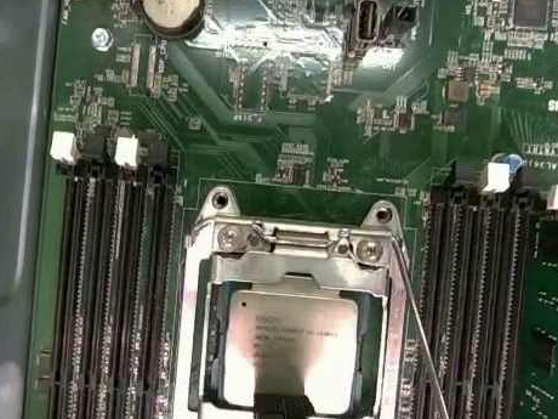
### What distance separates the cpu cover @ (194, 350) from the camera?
About 6.4 inches.

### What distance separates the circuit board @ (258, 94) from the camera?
About 6.5 inches.

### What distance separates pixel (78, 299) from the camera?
About 6.4 inches.

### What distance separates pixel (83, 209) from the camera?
About 6.3 inches.

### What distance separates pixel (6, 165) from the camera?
About 5.6 inches.

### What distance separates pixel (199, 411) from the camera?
About 6.3 inches.

